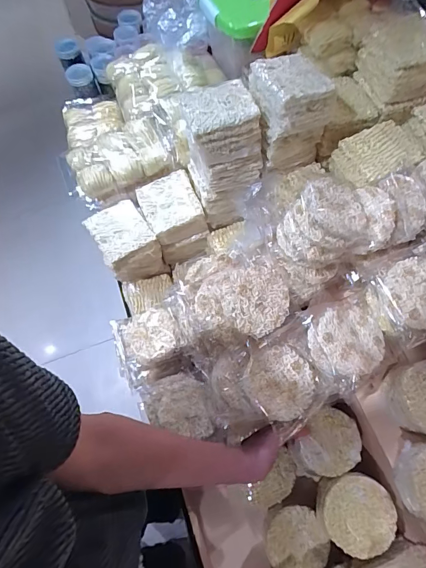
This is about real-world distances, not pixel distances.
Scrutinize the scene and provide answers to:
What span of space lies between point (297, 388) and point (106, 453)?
0.981ft

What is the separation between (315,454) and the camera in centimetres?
64.2

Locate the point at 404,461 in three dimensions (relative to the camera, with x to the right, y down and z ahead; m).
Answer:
(0.287, 0.266, 0.550)

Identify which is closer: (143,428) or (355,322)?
(143,428)

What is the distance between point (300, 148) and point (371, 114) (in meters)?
0.15

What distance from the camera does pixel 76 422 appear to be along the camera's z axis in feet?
1.30

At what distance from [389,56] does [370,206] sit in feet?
0.96

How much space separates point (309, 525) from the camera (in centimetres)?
67.5

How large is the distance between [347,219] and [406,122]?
278 millimetres

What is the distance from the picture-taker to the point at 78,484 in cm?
43.4

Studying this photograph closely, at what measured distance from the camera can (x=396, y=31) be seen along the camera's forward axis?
26.14 inches

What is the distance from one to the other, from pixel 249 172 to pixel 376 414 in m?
0.50

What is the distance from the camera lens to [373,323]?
614 millimetres

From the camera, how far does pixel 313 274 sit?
641 mm

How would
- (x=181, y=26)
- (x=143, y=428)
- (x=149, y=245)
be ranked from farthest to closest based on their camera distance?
(x=181, y=26), (x=149, y=245), (x=143, y=428)

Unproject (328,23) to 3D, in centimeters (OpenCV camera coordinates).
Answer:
(21.7, -48.7, 70.0)

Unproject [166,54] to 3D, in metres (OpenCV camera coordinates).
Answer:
(-0.109, -0.542, 0.910)

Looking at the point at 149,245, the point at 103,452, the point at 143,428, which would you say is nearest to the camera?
the point at 103,452

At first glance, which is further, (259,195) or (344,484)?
(259,195)

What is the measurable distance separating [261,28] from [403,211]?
488 millimetres

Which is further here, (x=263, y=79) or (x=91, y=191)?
(x=91, y=191)

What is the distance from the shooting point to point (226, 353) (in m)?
0.62

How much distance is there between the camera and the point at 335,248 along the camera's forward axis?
1.993 feet
